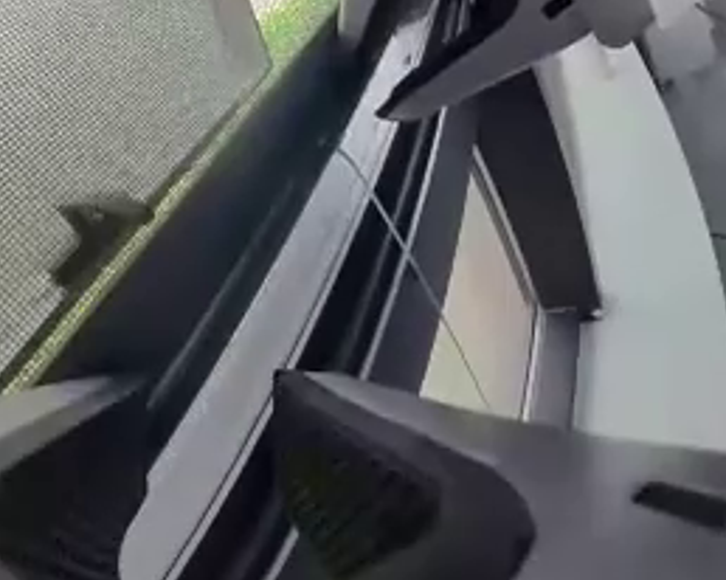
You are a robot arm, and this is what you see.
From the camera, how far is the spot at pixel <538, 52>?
The depth is 163 millimetres.
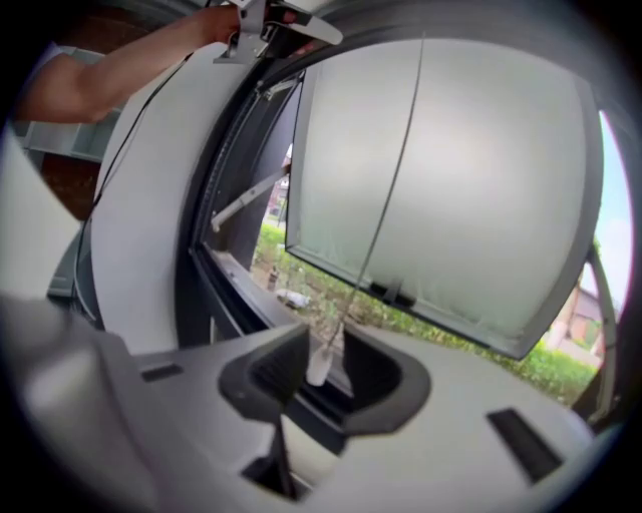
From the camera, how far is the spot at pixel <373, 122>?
The depth is 304 millimetres.
